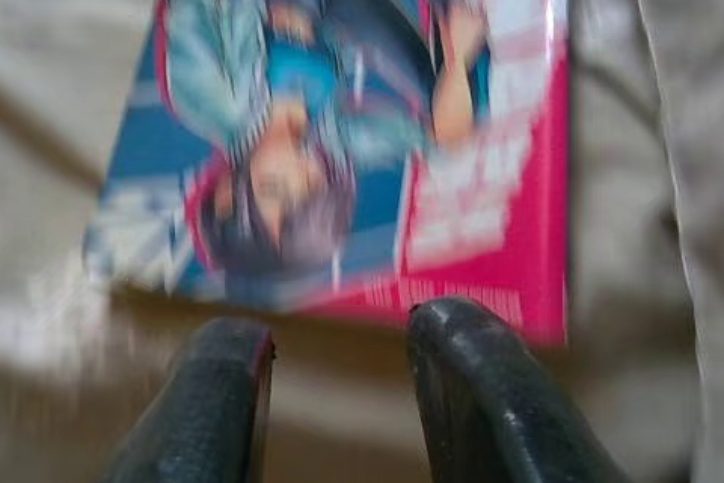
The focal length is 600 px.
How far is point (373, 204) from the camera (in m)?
0.192
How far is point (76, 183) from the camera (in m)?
0.207
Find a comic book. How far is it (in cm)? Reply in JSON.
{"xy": [340, 147], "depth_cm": 19.9}
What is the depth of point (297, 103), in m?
0.205
